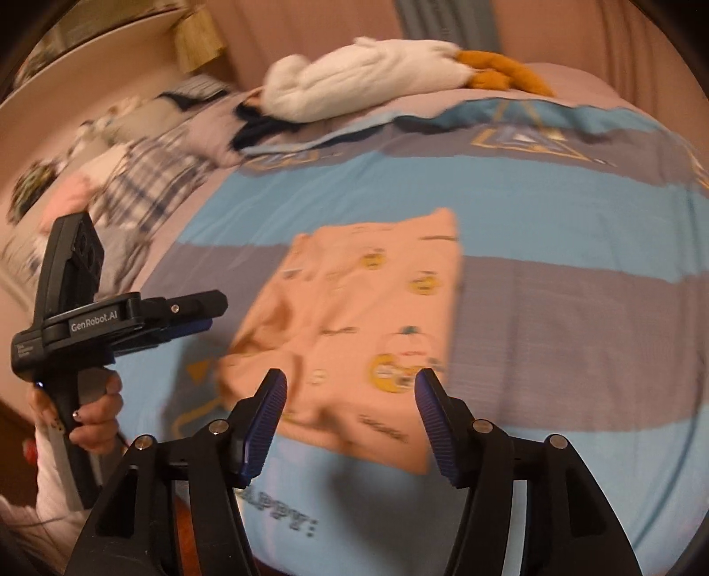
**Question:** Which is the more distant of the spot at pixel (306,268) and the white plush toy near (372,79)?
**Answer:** white plush toy near (372,79)

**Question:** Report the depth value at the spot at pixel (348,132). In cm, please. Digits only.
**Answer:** 55.3

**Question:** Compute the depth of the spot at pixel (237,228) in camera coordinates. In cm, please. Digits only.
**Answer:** 45.6

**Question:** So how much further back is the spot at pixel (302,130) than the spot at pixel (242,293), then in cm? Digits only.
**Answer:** 30.2

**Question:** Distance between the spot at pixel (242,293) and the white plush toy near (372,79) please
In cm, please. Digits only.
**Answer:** 54.2

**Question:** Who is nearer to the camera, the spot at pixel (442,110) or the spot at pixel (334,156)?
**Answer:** spot at pixel (442,110)

